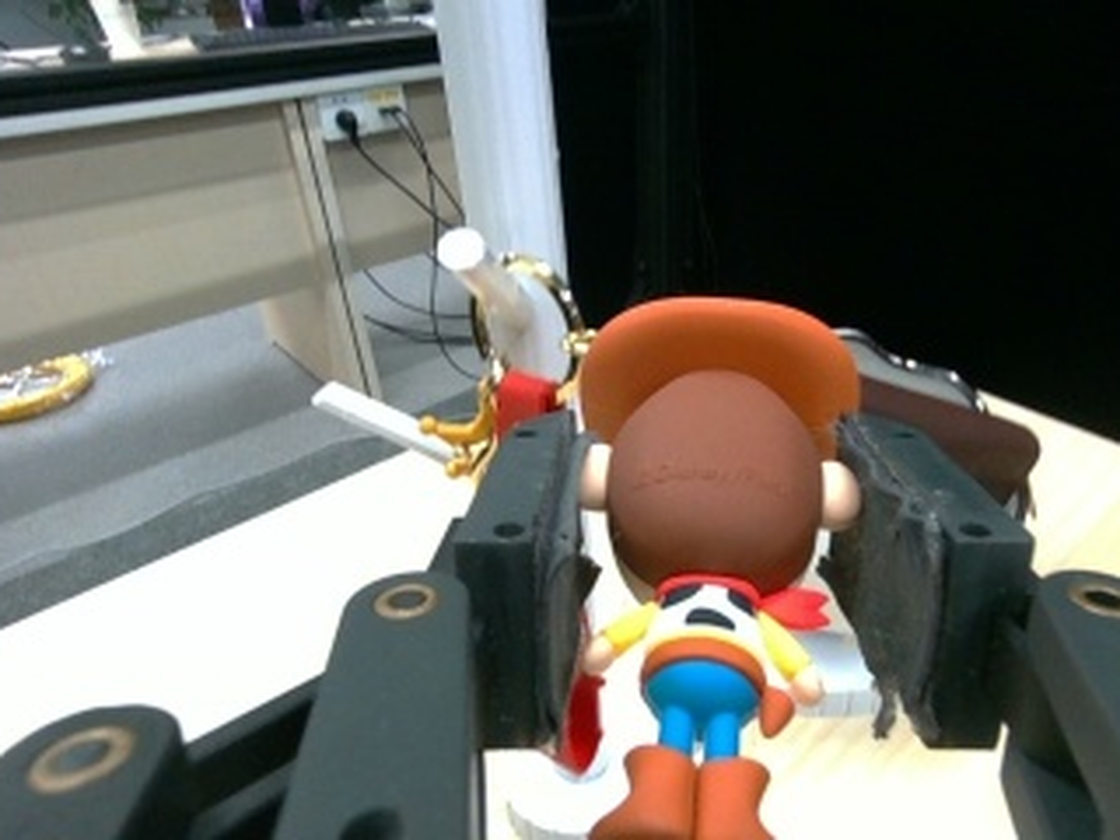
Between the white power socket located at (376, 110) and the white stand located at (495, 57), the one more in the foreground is the white stand.
